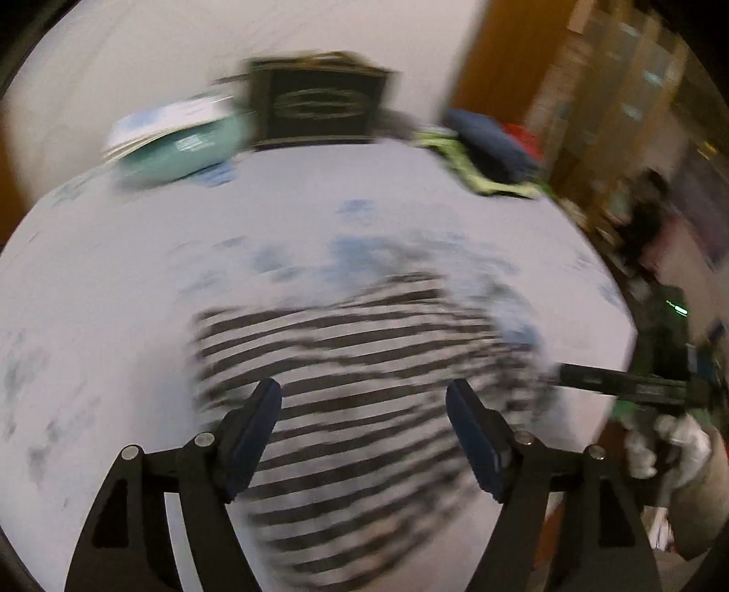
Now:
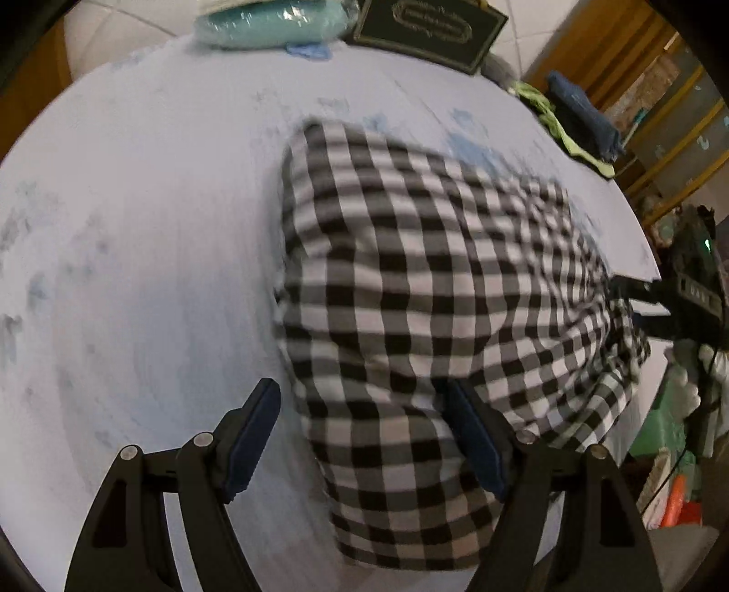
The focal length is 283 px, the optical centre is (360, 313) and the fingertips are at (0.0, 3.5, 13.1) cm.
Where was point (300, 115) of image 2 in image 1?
[206, 267]
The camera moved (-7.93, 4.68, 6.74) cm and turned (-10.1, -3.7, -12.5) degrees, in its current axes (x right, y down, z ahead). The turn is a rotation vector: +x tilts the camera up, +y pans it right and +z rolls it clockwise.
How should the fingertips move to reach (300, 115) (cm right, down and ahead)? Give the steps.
Same point in image 1: (206, 267)
Lens distortion: too large to triangulate
Estimated depth ≈ 20.9 cm
Right of the camera ≈ -5.5 cm
Down from the camera ≈ -18.2 cm
From the fingertips = (right, down, depth) - fingertips = (-5.5, -18.2, 20.9) - (0.0, 3.5, 13.1) = (-5.5, -21.7, 7.8) cm
Between the fingers? no
